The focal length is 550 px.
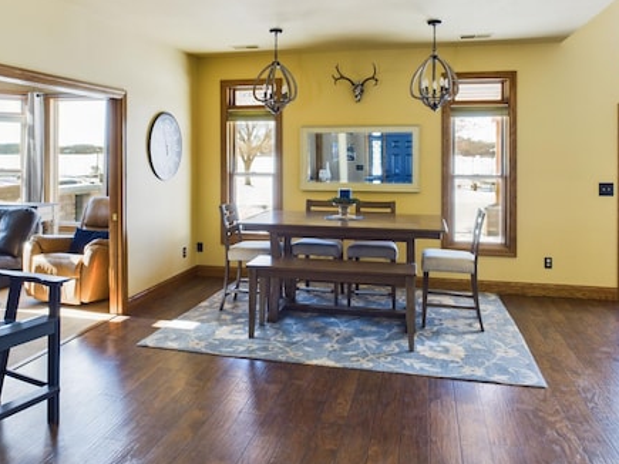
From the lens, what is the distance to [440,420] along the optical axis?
2967 mm

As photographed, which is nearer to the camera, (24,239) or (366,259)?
(366,259)

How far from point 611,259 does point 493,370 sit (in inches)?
103

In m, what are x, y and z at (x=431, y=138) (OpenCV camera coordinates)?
(1.27, -0.97, 5.71)

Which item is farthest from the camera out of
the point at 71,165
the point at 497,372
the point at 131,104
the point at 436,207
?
the point at 71,165

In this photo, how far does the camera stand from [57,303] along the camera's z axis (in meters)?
2.90

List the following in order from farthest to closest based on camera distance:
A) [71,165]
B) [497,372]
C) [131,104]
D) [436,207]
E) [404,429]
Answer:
[71,165] > [436,207] > [131,104] > [497,372] > [404,429]

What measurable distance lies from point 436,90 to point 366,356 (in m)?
2.51

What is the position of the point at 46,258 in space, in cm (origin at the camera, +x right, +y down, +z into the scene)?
(-248, 24, 514)

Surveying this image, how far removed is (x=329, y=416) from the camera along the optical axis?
2997mm

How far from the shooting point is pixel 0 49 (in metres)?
3.35

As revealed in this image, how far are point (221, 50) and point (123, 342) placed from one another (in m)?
3.21

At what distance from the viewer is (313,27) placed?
4.76m

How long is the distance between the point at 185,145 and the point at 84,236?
1.45 metres

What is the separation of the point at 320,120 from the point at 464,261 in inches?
91.5

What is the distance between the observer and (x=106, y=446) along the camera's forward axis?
2633 millimetres

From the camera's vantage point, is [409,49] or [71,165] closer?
[409,49]

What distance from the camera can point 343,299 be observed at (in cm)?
540

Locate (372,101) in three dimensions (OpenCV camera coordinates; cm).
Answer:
(66, -139, 581)

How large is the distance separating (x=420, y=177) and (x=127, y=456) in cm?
411

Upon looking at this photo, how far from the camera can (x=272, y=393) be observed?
3.27 metres

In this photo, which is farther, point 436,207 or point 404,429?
point 436,207

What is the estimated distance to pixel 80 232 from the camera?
5.51m
